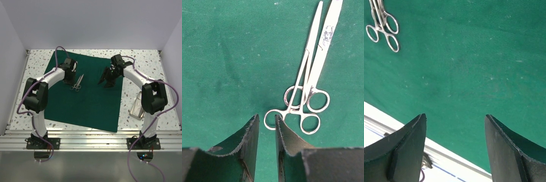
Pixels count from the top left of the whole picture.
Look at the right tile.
Operator: How far off is the instruments at [383, 23] from whoever took this picture?
Options: 27.0 cm | 15.0 cm | 8.4 cm
Robot: 27.0 cm
Operator: Follow the gripper's pointing line: does it get within 5 cm of the instruments at [383, 23]?
Options: Yes | No
Robot: No
